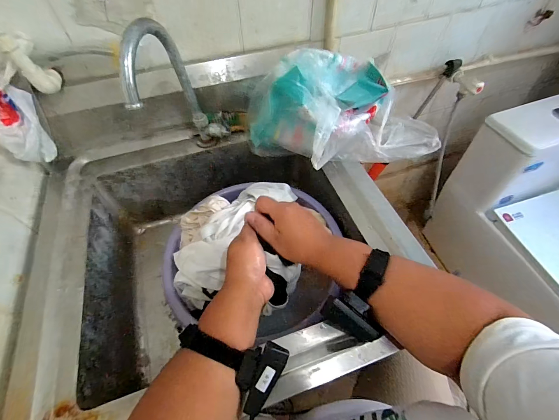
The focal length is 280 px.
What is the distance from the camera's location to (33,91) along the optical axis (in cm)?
47.6

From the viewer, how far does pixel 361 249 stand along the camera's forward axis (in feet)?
1.18

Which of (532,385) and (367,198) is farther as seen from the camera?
(367,198)

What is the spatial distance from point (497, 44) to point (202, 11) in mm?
827

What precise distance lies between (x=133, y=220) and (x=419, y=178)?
3.526 feet

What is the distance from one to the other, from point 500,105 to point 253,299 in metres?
1.23

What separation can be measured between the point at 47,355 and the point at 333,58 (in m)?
0.63

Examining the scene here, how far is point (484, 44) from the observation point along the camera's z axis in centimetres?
76.9

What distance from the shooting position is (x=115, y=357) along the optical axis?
1.521 feet

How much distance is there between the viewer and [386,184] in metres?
1.22

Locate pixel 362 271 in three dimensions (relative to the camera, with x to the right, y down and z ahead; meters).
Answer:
(0.104, 0.077, 0.350)

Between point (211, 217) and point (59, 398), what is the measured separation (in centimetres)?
31.0

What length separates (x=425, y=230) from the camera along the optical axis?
1210 mm

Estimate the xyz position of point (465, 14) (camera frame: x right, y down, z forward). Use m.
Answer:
(0.459, -0.481, 0.681)

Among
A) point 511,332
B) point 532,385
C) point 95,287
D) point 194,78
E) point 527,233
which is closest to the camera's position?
point 532,385

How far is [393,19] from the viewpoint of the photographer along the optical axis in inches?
24.99

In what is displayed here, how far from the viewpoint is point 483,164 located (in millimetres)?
846

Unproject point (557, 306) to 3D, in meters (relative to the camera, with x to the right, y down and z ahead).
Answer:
(0.778, 0.268, 0.783)

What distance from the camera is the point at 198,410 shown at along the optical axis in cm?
26.8

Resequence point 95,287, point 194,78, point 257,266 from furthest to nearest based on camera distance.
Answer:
point 194,78 > point 95,287 > point 257,266

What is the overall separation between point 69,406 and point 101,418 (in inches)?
1.75

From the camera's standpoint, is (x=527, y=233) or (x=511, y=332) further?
(x=527, y=233)

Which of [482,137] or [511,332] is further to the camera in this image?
[482,137]
